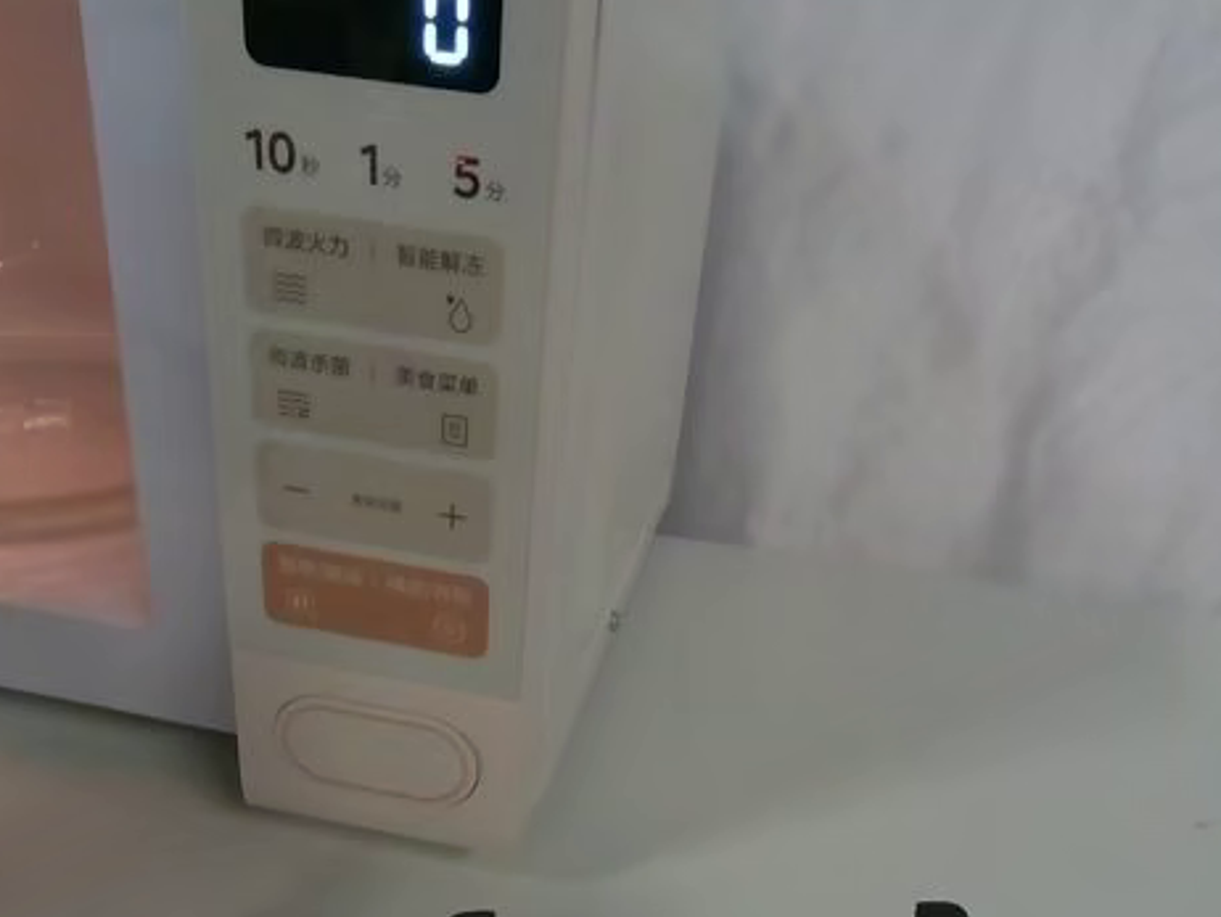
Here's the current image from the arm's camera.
Question: I need the length of the button at <373, 749>. A rough figure will do.
Answer: 6 centimeters

Question: I'd like to know the distance between the control panel at <381, 373> and the button at <373, 749>. A rough figure will do.
Answer: 10 centimeters

Question: What is the distance between the camera and the button at <373, 749>? A rough figure will do.
Answer: 28 centimeters

